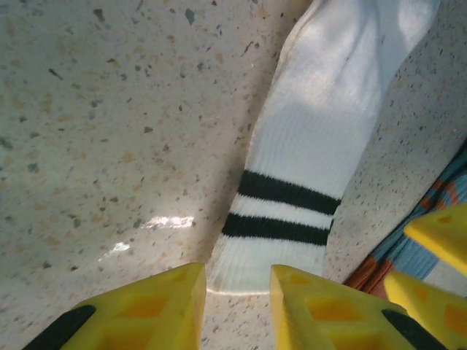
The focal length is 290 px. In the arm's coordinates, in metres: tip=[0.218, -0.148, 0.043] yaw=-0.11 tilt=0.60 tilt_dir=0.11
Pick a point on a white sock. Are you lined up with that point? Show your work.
White sock: at (347, 47)
Where the gripper would land, going straight down: (192, 232)
Gap right in the image ≈ 0.068 m
Gap up in the image ≈ 0.073 m
Image right, in the arm's axes = (cos(yaw), sin(yaw)) = (cos(-0.11), sin(-0.11)) = (0.994, -0.110)
Image up, in the arm's axes = (-sin(yaw), cos(yaw)) = (0.110, 0.994)
Move = gap right * image right + gap up * image up = 0.068 * (0.994, -0.110) + 0.073 * (0.110, 0.994) = (0.076, 0.065) m
Target = tip + move = (0.218, -0.148) + (0.076, 0.065) = (0.294, -0.083) m
Distance to move = sqrt(0.076^2 + 0.065^2) = 0.100 m
Lined up (within 0.02 m)? 0.100 >= 0.02, so no
